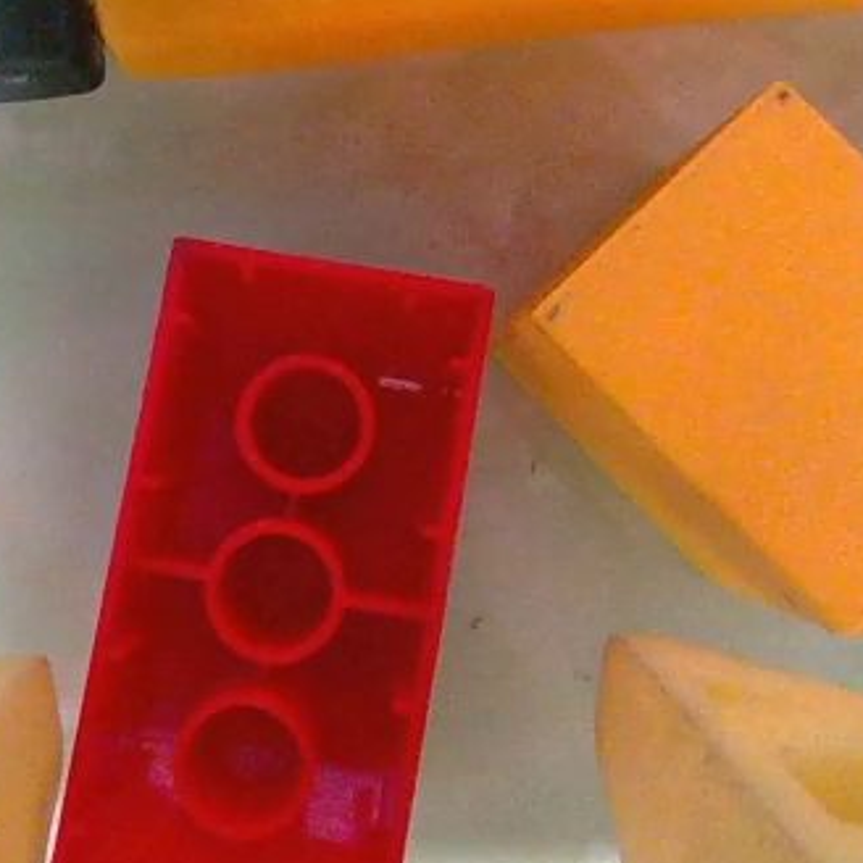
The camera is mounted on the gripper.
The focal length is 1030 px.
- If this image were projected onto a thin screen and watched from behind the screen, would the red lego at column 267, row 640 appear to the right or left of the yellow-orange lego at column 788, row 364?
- Right
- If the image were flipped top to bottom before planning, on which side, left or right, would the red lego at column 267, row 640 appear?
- Left
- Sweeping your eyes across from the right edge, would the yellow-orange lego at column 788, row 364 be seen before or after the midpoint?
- Before
